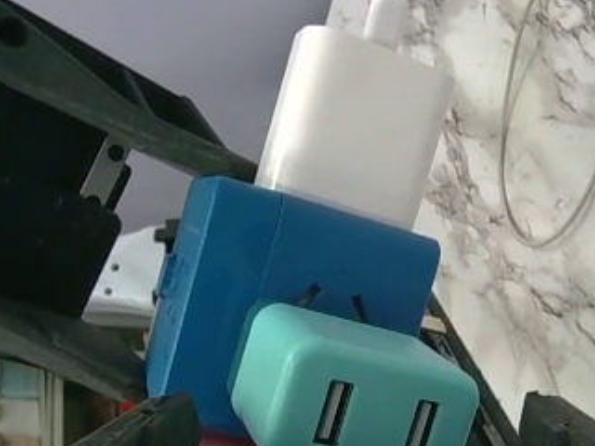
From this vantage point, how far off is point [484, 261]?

43.3 cm.

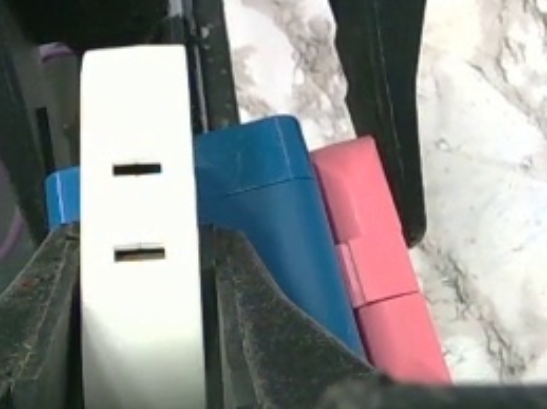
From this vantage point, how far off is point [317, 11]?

53.5 cm.

